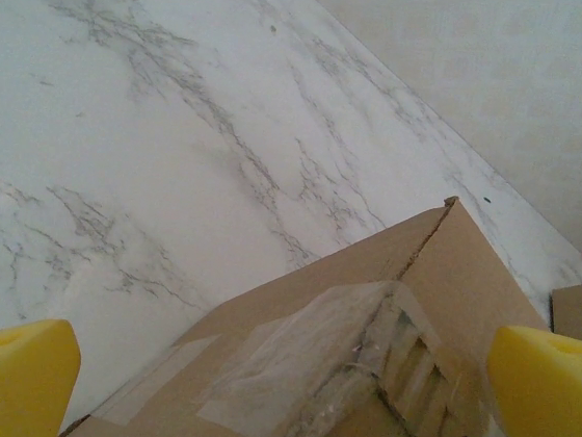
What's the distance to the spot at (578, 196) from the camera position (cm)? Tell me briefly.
The camera is separated from the spot at (578, 196) by 50.9 centimeters.
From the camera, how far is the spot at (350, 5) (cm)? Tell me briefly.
Seen from the camera, the spot at (350, 5) lies at a depth of 41.7 centimeters.
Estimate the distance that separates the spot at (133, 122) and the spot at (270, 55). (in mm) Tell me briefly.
distance from the spot at (133, 122) to the spot at (270, 55) is roughly 150 millimeters
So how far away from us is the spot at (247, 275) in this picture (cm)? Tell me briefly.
The z-distance from the camera to the spot at (247, 275) is 26.1 centimeters.
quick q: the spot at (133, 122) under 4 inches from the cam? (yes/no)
No
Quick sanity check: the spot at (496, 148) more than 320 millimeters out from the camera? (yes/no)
Yes
